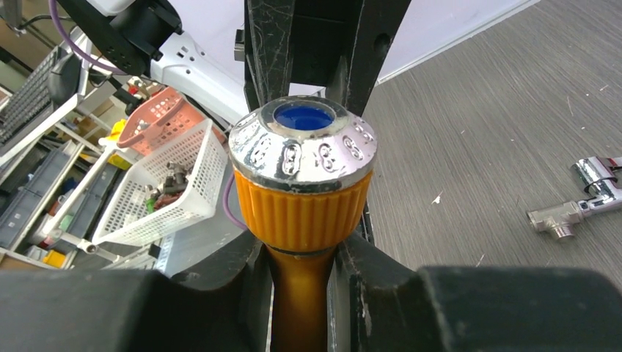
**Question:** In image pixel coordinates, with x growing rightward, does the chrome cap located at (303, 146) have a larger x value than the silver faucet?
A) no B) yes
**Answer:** A) no

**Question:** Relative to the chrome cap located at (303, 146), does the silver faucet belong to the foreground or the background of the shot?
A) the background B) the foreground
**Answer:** A) the background

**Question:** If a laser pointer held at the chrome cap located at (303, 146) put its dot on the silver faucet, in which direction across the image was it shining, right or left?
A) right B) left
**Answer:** A) right

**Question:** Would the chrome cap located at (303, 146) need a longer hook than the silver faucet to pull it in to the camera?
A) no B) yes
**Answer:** A) no

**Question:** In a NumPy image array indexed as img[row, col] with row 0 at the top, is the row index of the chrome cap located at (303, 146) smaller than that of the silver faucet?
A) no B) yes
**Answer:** B) yes

